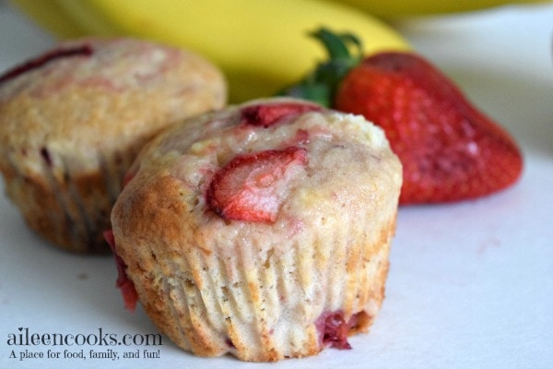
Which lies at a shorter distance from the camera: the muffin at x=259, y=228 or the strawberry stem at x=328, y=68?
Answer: The muffin
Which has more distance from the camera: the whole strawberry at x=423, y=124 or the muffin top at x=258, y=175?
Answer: The whole strawberry
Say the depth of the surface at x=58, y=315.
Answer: Around 28.9cm
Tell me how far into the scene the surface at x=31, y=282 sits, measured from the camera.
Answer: Around 30.4cm
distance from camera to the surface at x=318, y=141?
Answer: Around 27.8cm
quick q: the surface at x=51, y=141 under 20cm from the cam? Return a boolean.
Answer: False
